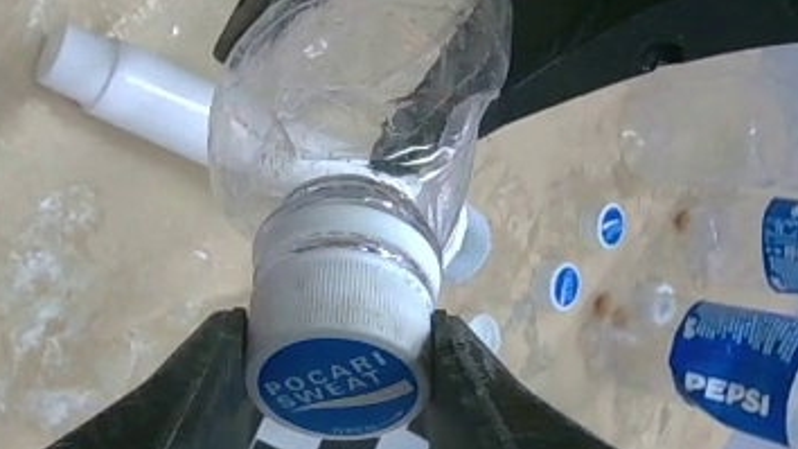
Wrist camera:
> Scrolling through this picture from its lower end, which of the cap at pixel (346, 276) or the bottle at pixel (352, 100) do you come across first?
the cap
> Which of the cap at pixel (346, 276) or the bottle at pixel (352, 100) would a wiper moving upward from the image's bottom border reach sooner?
the cap
